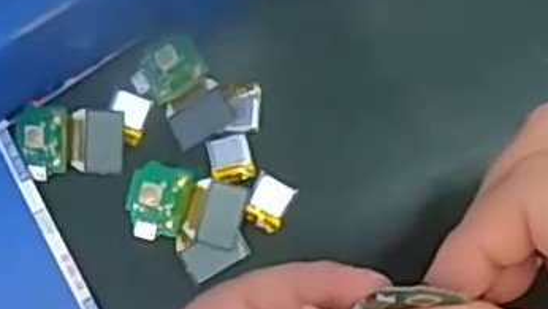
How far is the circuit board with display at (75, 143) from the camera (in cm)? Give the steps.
Edge pixels: (15, 143), (124, 143)
Real size ≈ 3.8 cm
Size in the image = 124 - 15 = 109 px
Focal length ≈ 920 px
Distance = focal length × real size / size in the image = 920 × 3.8 / 109 = 32.1 cm
